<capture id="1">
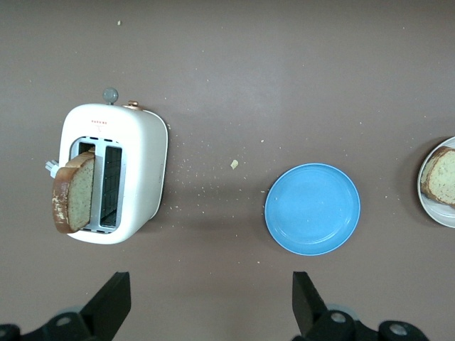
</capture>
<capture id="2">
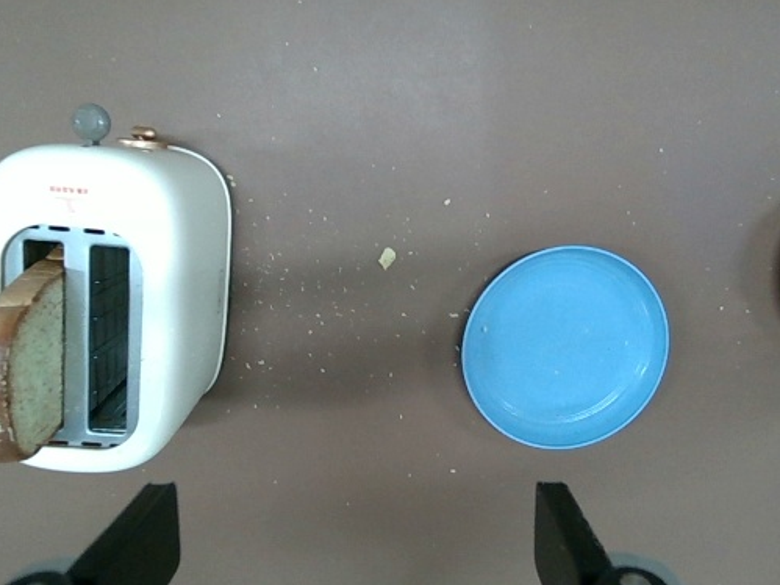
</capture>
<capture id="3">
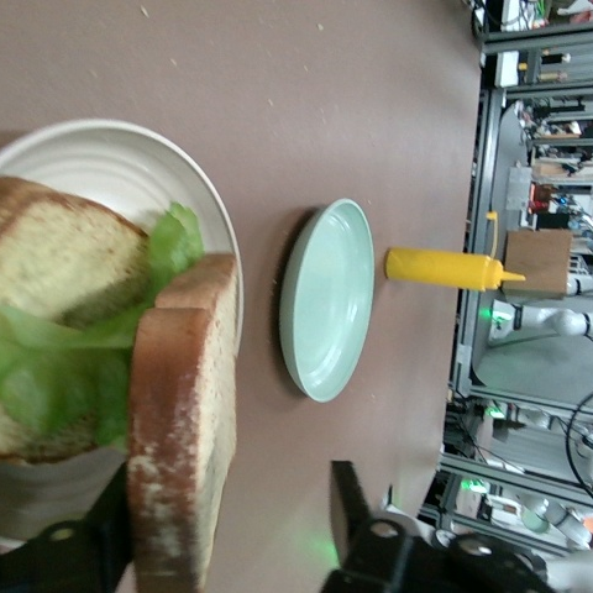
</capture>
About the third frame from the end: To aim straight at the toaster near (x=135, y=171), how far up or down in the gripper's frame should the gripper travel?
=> up 42 mm
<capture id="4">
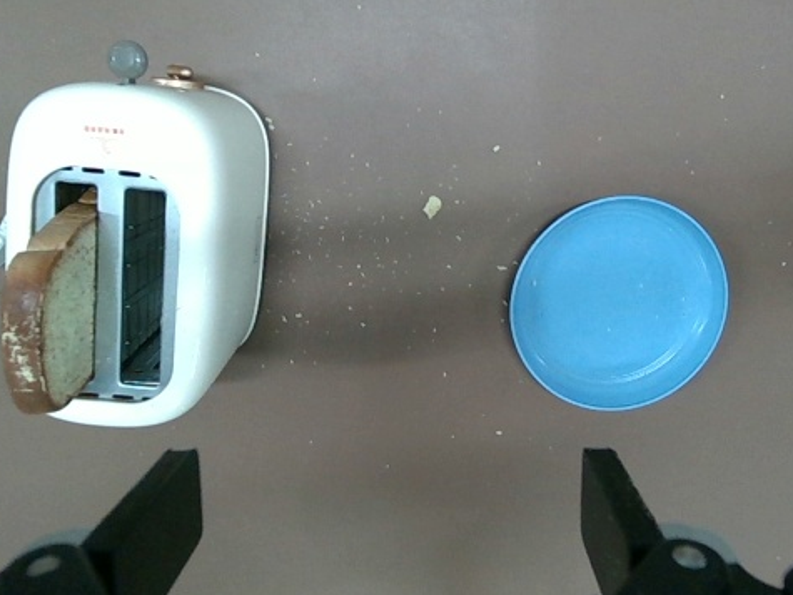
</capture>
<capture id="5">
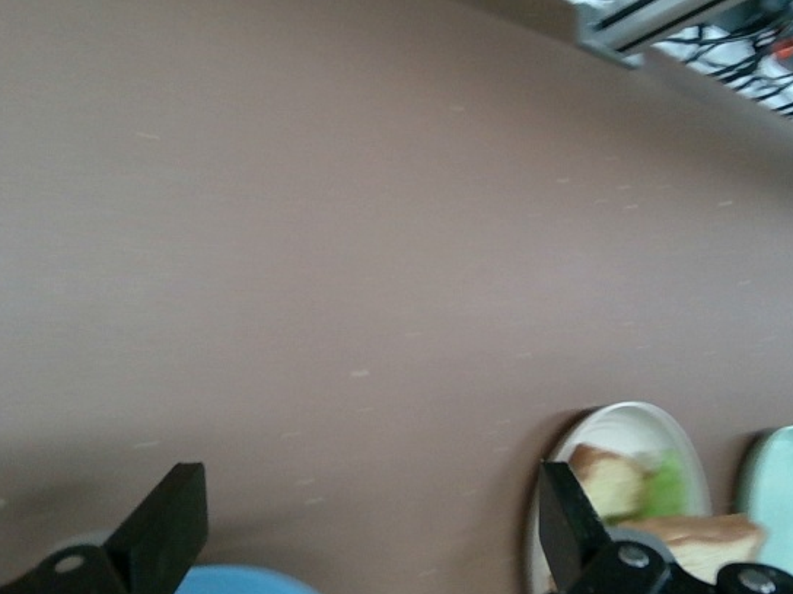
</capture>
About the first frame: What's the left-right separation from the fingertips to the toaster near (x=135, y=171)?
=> left 135 mm
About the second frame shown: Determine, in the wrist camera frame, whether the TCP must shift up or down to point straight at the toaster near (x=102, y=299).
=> up
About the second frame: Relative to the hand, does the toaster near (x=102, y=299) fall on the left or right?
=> left
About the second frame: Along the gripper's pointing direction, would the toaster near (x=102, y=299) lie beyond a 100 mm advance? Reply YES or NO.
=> YES
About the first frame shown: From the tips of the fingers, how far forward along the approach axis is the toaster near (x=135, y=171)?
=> about 263 mm
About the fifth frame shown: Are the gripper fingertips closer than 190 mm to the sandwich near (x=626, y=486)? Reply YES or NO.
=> NO
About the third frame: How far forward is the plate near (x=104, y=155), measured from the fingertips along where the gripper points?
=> about 67 mm
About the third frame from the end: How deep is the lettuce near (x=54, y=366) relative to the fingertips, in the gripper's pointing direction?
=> about 26 mm
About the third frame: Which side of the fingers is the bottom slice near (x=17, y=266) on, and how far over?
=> left 76 mm
